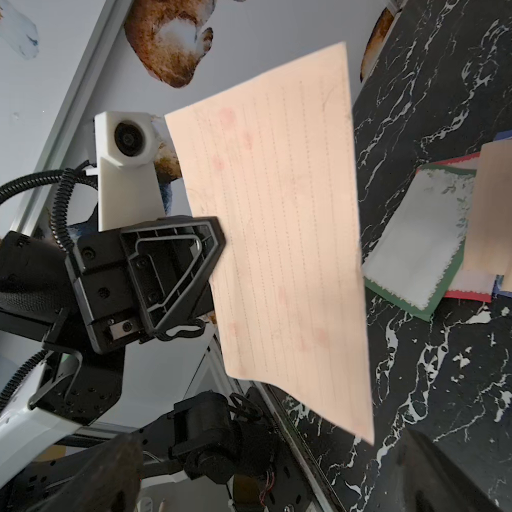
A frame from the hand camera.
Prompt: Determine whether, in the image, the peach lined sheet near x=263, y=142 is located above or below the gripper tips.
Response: above

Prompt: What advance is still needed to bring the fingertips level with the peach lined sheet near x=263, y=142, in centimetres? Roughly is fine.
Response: approx. 9 centimetres

